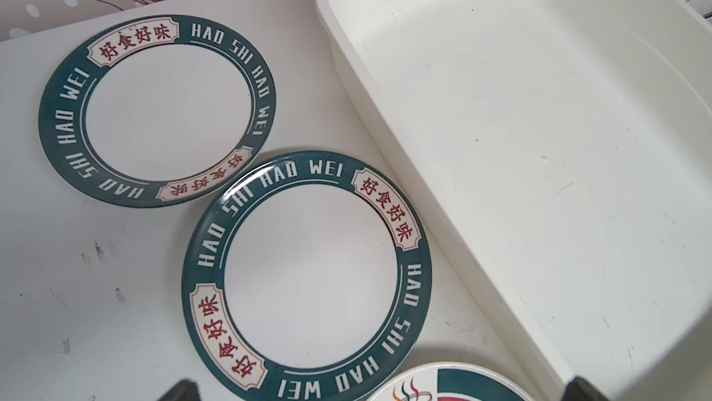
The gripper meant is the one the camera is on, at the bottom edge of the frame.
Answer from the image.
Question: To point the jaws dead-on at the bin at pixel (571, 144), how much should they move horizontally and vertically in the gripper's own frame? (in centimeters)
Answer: The alignment correction needed for the bin at pixel (571, 144) in the gripper's own frame is 19.3 cm to the right and 5.2 cm down.

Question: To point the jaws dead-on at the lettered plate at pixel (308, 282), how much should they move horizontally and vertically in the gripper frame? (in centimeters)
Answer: You'd move 5.4 cm to the left and 10.5 cm down.

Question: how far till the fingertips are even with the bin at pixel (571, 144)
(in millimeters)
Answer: About 291 mm along the axis.

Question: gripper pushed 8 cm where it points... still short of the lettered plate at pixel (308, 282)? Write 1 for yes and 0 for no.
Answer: 1

